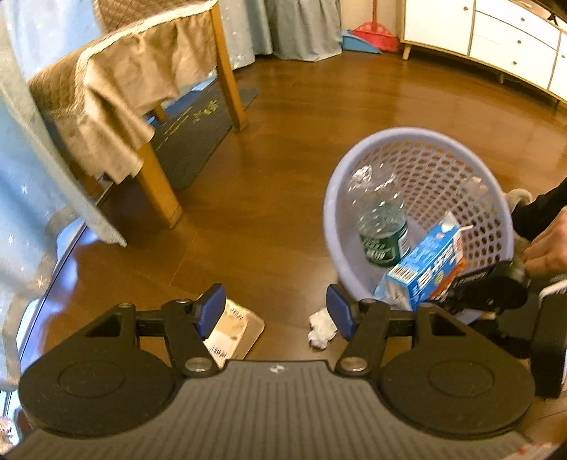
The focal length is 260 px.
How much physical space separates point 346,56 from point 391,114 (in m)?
0.649

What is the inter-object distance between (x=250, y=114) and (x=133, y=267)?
0.597 meters

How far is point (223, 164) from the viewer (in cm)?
67.3

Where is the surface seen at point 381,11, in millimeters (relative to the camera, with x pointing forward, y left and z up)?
(1055, -601, 1237)

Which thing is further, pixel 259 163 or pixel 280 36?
pixel 280 36

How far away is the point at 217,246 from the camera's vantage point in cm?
51.9

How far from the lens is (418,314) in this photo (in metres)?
0.082

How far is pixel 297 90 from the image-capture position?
2.947ft

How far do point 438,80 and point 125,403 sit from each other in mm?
1384

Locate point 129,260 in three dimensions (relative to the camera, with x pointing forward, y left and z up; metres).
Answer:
(0.522, 0.330, -0.079)

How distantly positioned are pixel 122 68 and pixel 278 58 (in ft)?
3.693

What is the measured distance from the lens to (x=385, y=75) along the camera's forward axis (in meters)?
0.957

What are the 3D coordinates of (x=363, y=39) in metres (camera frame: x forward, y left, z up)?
(1.164, -0.489, 1.061)

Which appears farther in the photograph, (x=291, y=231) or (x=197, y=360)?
(x=291, y=231)

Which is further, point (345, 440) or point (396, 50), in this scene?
point (396, 50)

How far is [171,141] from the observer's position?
779 mm

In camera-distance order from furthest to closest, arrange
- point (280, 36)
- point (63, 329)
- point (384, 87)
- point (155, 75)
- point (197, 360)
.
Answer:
point (280, 36), point (384, 87), point (63, 329), point (155, 75), point (197, 360)

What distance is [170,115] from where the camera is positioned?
893 mm

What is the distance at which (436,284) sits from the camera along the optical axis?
0.273 m

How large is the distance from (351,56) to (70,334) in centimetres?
158.7

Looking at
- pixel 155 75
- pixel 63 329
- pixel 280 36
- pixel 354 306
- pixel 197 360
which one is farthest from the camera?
pixel 280 36

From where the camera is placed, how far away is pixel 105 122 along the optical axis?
10.43 inches

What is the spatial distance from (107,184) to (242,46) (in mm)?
873
